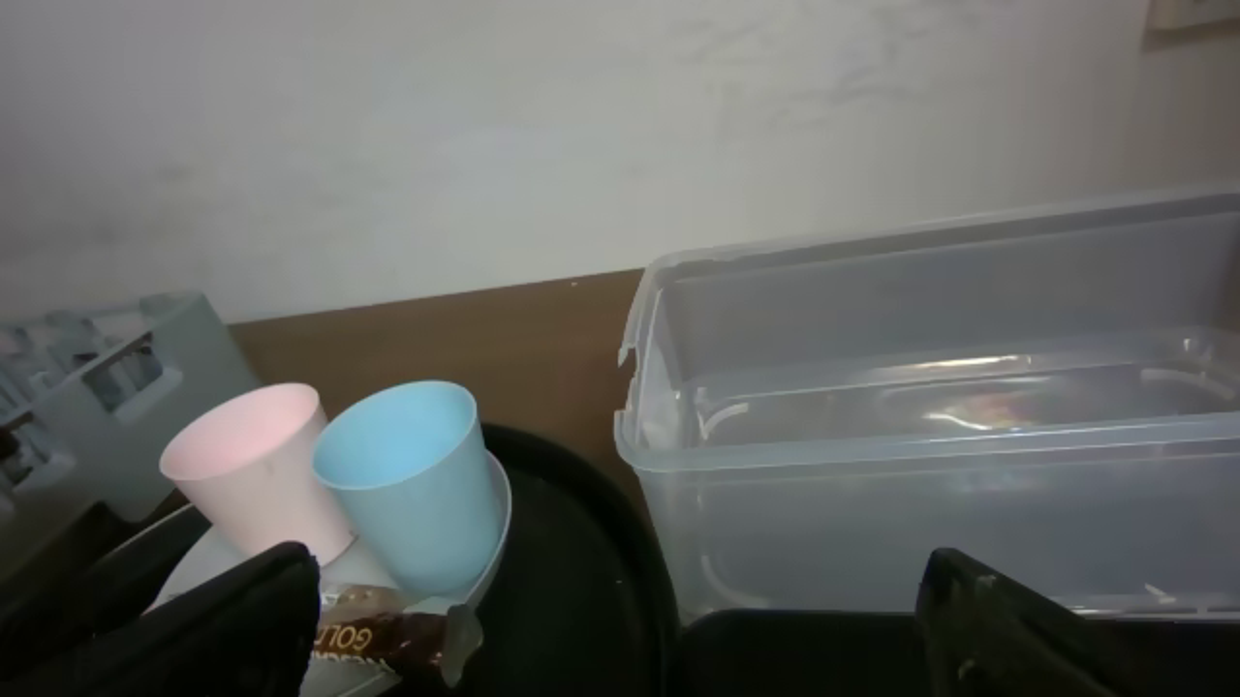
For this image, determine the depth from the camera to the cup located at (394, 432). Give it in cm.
31.3 centimetres
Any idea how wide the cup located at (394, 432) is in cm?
6.0 centimetres
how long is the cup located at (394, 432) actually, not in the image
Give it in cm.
9.9 centimetres
